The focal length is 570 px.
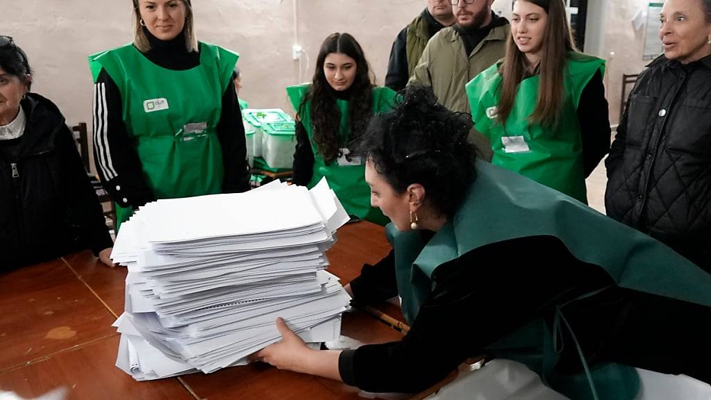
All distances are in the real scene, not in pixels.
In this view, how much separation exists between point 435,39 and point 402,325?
1561mm

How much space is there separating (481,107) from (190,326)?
53.1 inches

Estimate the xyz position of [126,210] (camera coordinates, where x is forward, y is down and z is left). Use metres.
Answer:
(1.79, 0.03, 0.72)

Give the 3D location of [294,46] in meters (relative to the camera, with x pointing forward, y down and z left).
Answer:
(4.38, -1.17, 0.46)

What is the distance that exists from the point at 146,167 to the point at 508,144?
1183 mm

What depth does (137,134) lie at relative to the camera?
178 centimetres

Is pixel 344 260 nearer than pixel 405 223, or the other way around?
pixel 405 223

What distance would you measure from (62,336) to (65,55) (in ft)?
9.09

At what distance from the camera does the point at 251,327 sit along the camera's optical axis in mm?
1010

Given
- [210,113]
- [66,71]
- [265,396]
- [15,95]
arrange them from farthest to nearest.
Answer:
[66,71] > [210,113] > [15,95] > [265,396]

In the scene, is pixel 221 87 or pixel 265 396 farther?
pixel 221 87

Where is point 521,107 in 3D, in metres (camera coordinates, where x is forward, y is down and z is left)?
(1.87, -0.30, -0.54)

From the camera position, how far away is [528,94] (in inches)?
73.0

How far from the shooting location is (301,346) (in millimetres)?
976

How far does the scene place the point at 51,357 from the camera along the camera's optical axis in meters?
1.02

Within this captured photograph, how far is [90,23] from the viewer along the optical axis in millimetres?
3402

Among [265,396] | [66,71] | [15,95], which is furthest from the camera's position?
[66,71]

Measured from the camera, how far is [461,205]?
98cm

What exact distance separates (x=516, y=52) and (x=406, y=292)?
1162mm

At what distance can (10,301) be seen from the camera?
124 cm

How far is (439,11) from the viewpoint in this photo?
2646mm

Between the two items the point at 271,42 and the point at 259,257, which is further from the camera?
the point at 271,42

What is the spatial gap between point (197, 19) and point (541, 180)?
110 inches
